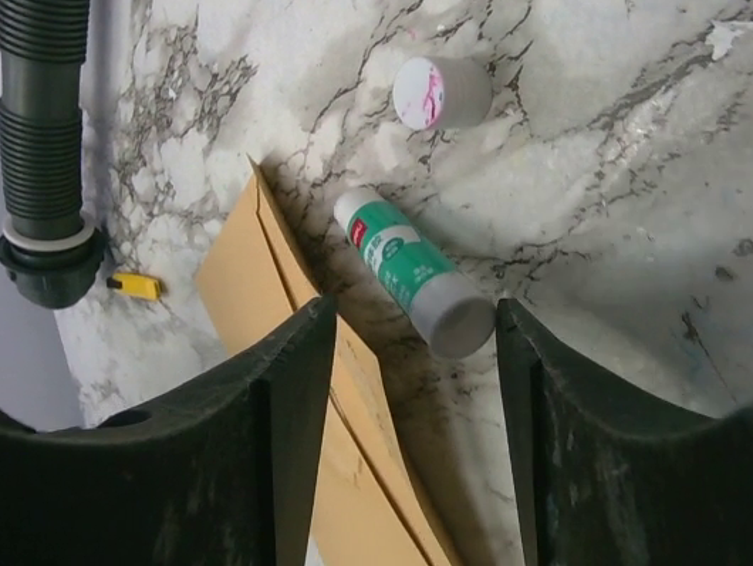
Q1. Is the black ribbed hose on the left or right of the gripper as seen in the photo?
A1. left

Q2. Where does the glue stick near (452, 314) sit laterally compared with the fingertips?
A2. 1.0 cm to the right

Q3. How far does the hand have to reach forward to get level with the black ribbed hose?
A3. about 16.8 cm

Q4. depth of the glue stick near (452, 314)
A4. about 14.4 cm

